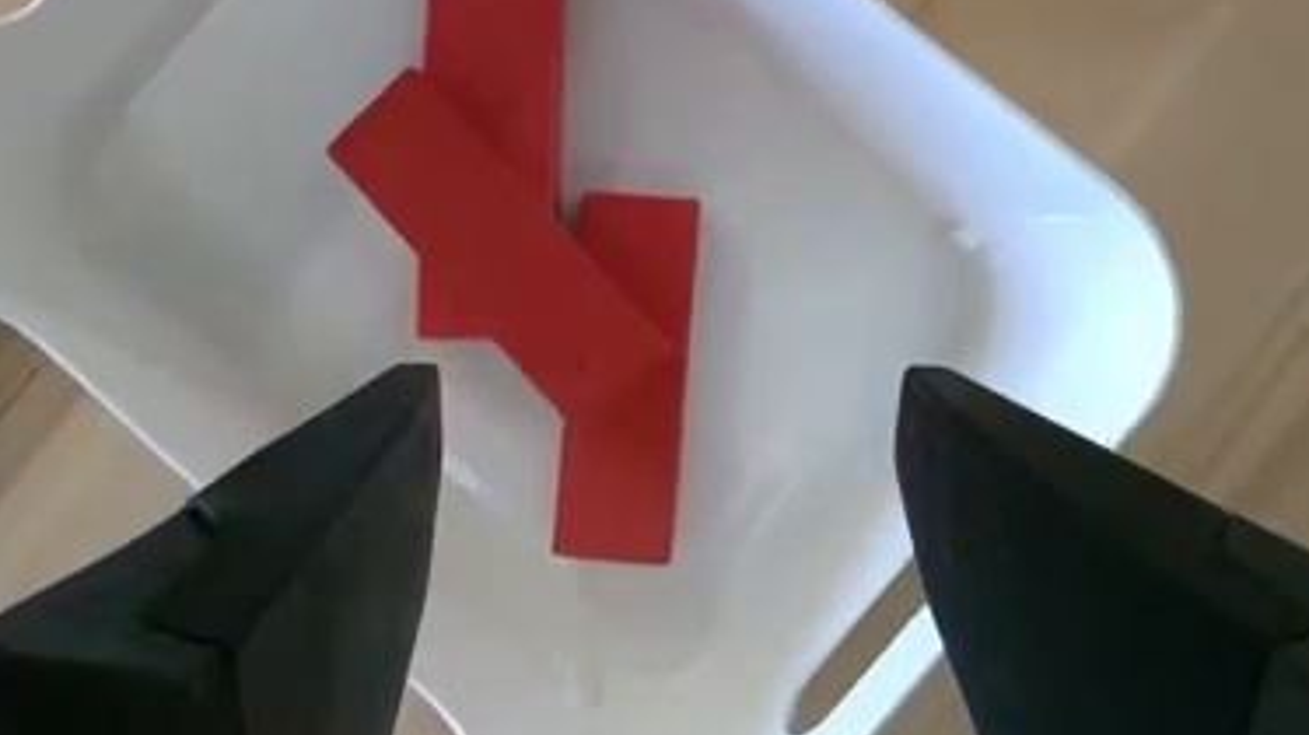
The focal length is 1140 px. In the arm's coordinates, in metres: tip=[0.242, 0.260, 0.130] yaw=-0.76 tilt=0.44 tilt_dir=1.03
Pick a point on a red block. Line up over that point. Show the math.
Red block: at (621, 439)
Where the gripper would land: (700, 365)
Error right in the image: about -0.017 m
Error up in the image: about -0.016 m
Image right, in the arm's axes = (cos(yaw), sin(yaw)) = (cos(-0.76), sin(-0.76)) = (0.725, -0.689)
Image up, in the arm's axes = (-sin(yaw), cos(yaw)) = (0.689, 0.725)
Move = error right * image right + error up * image up = -0.017 * (0.725, -0.689) + (-0.016) * (0.689, 0.725) = (-0.023, 0.000) m
Goal = tip + move = (0.242, 0.260) + (-0.023, 0.000) = (0.219, 0.260) m
Distance to move = sqrt((-0.023)^2 + 0.000^2) = 0.023 m
Lined up already (within 0.02 m)? 0.023 >= 0.02, so no
